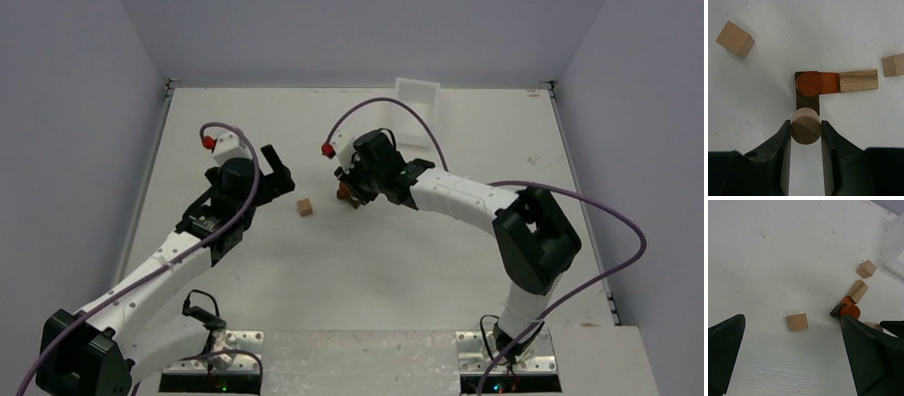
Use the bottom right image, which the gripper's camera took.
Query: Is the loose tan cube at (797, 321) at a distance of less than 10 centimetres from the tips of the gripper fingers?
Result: No
